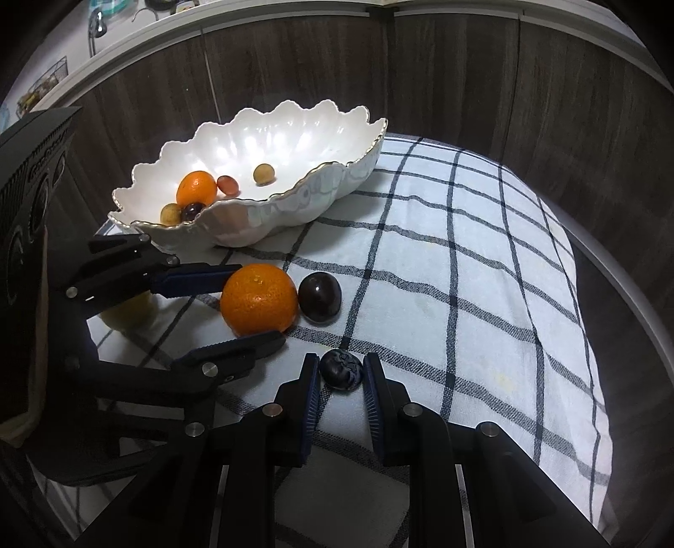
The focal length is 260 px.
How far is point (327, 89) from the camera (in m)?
0.495
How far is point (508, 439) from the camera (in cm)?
5.7
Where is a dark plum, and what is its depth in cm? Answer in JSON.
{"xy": [319, 297], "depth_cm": 14.0}
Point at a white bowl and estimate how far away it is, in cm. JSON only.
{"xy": [319, 194], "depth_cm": 15.4}
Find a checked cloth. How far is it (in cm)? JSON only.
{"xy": [442, 269], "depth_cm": 16.9}
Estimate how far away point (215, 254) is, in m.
0.198
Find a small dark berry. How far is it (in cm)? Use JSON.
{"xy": [342, 375], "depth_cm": 11.2}
